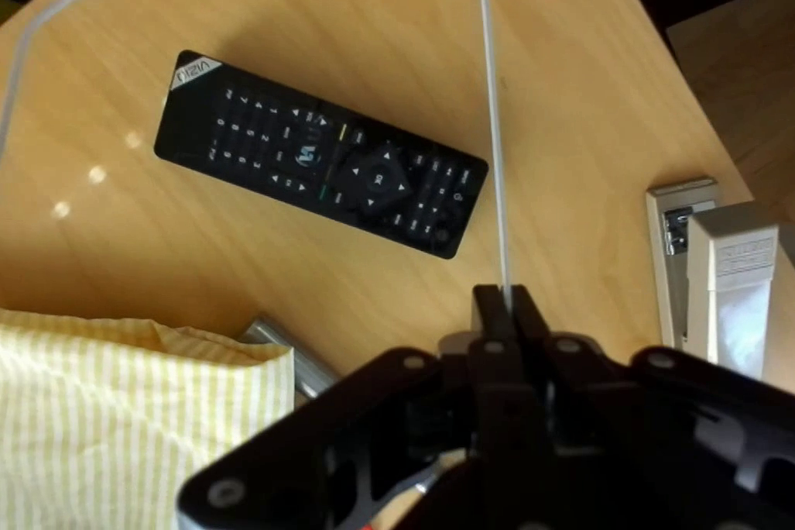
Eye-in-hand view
Operator: For a two-finger grasp, how wide is the black remote in inches? Digits only.
Robot: 2.1
Operator: How far is it from the striped cloth at 105,403 over to the black remote at 250,132 in inches? Digits only.
Robot: 6.6
Operator: real length of the black remote in inches? Digits only.
Robot: 6.4
Operator: Estimate depth: the striped cloth. Use inches. Digits only.
Robot: 12.2
